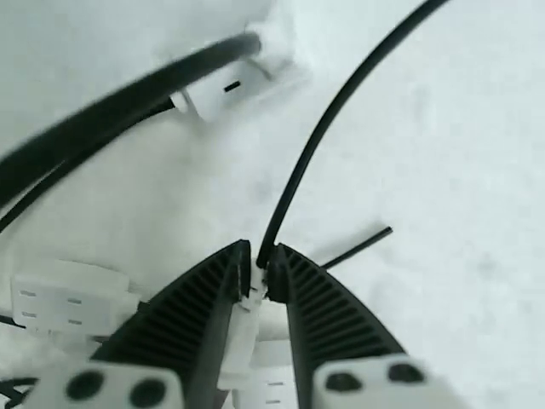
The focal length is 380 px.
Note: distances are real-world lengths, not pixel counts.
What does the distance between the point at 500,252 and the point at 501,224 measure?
1.4 centimetres

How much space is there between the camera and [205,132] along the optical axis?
0.169m

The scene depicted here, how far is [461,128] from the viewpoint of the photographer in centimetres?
16.0

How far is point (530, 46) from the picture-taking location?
0.487ft

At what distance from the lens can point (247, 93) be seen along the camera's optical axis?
14.2 centimetres

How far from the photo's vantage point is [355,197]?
173 mm

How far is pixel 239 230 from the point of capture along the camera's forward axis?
0.183 m

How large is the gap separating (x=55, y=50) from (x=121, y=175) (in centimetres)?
5.8

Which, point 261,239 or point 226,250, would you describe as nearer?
point 226,250

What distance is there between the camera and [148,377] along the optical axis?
7.3 cm

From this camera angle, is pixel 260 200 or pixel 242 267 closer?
pixel 242 267

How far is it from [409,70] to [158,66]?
103 millimetres

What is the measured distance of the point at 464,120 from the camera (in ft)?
0.522

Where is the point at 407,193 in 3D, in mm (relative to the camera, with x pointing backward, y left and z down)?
(-171, -56, -5)

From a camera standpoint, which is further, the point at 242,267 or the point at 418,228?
the point at 418,228

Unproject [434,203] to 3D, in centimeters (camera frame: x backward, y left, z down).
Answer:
(-17.2, -6.8, -0.1)

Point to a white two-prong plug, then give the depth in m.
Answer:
(255, 285), 0.134 m

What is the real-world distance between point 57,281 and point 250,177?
100mm
